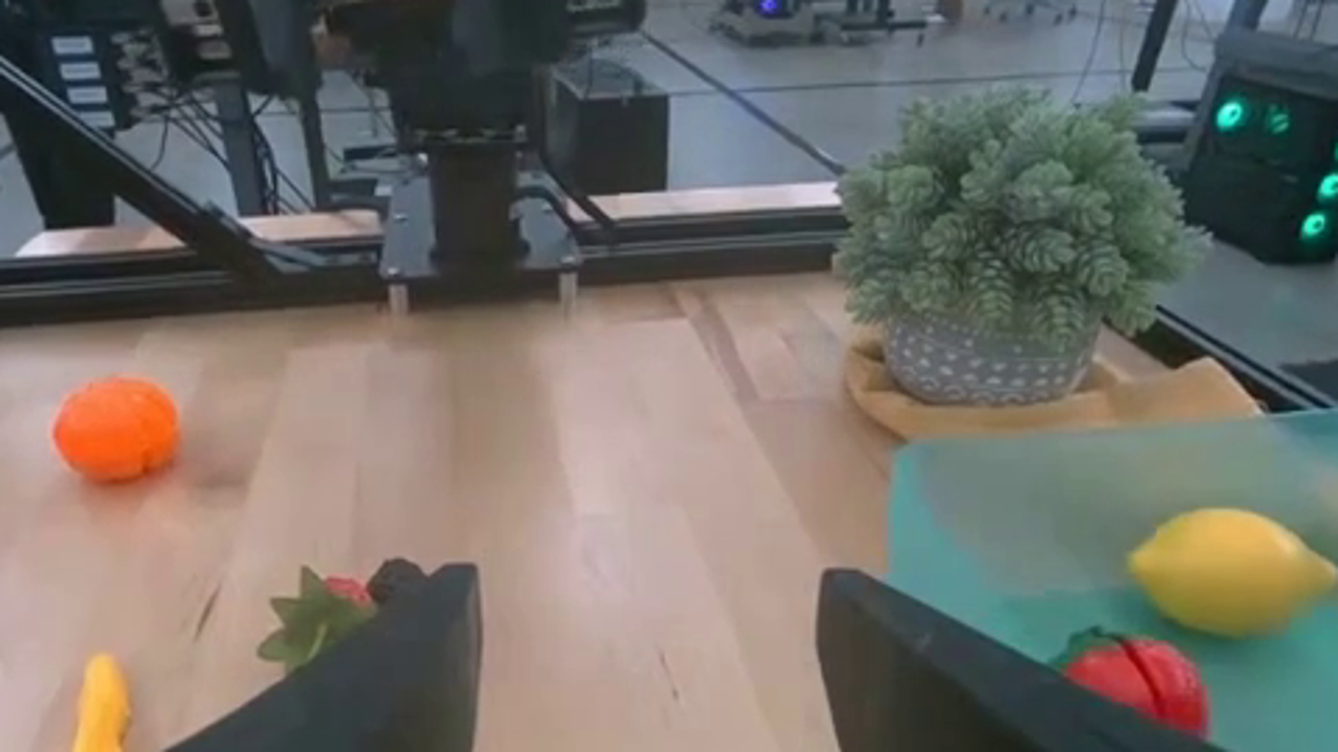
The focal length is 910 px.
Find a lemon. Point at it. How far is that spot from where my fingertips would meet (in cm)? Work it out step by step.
Where the fingertips would meet: at (661, 622), depth ≈ 10.9 cm
Lemon: at (1233, 568), depth ≈ 29.4 cm
Forward = object depth - fingertip depth = 29.4 - 10.9 = 18.5 cm
Right of the fingertips ≈ 20.6 cm
Down from the fingertips ≈ 1.5 cm
Distance = √(forward² + right² + down²) = √(18.5² + 20.6² + 1.5²) = 27.7 cm
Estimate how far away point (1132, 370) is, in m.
0.48
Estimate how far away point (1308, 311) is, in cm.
268.9
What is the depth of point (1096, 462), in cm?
31.1
